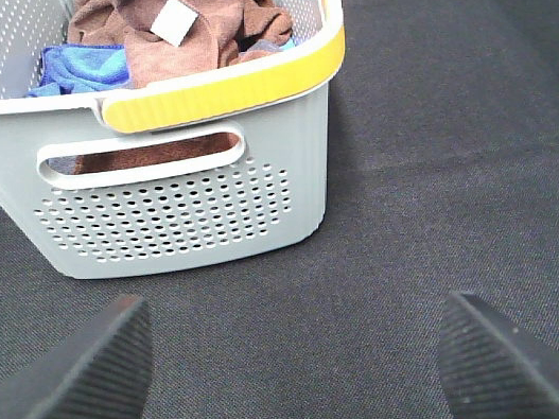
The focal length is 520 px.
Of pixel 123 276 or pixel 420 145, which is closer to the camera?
pixel 123 276

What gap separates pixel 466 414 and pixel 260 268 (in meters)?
0.323

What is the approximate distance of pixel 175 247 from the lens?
0.397 metres

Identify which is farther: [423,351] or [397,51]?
[397,51]

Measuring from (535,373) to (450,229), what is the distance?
0.363 meters

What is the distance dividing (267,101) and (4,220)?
12.46 inches

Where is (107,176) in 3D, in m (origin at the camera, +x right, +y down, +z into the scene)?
(-0.105, -0.020, 0.324)

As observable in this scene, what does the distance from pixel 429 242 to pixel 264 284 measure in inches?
5.44

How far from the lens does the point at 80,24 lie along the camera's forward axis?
0.559 m

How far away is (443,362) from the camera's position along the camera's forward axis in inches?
4.69

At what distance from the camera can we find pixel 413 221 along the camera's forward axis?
44.0 cm

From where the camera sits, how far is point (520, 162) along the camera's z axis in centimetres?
46.9

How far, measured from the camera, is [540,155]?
0.473m

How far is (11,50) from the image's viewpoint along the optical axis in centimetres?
44.7

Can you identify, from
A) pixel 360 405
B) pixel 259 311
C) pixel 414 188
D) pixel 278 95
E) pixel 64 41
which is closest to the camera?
pixel 278 95

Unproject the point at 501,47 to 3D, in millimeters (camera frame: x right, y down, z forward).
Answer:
(248, -182, 579)

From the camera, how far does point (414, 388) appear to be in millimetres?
355

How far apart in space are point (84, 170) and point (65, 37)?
268 millimetres

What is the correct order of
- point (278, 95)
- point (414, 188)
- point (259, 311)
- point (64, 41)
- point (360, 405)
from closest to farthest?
point (278, 95)
point (360, 405)
point (259, 311)
point (414, 188)
point (64, 41)

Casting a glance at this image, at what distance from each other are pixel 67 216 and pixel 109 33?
11.00 inches

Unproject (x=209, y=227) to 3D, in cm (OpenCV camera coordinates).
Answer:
(-5.1, 1.3, 38.4)

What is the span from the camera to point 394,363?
36.7cm

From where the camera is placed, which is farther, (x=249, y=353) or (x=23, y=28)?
(x=23, y=28)
